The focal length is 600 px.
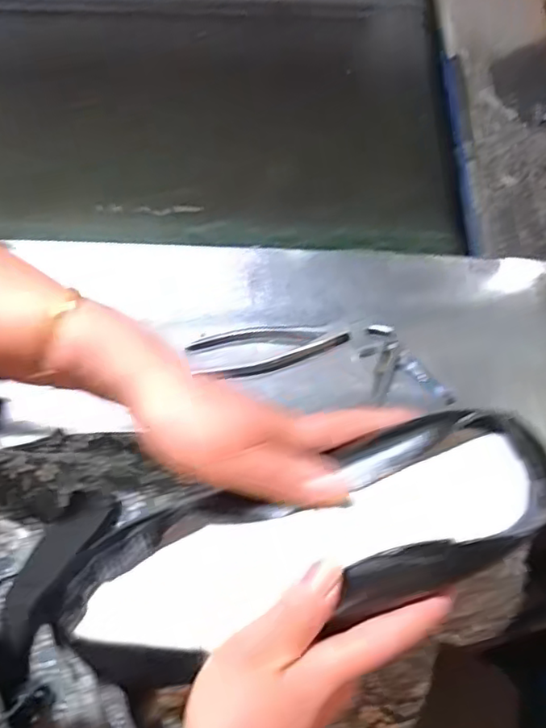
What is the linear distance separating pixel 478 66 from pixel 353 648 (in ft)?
2.507

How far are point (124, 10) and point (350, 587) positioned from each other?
0.837m

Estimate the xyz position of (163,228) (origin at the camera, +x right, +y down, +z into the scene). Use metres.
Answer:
(-0.125, -0.137, 0.678)

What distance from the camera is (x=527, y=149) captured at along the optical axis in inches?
29.39

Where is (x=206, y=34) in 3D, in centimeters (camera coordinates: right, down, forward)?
(-9.4, -40.9, 84.4)

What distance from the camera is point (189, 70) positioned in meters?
0.834

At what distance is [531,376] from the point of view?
59.5cm

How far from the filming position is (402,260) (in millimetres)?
635

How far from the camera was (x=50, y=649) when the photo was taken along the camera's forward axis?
0.980ft

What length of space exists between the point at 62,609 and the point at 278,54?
0.754m

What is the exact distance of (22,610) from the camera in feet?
1.027

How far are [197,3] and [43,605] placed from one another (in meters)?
0.808

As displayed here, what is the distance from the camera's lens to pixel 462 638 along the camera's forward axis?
503mm

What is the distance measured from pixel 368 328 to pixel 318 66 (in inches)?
16.53

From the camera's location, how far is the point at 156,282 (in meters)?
0.613

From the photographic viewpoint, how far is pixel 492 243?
670 mm

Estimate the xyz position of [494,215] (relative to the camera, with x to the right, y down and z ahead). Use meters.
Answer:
(0.230, -0.145, 0.693)

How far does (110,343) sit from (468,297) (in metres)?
0.433
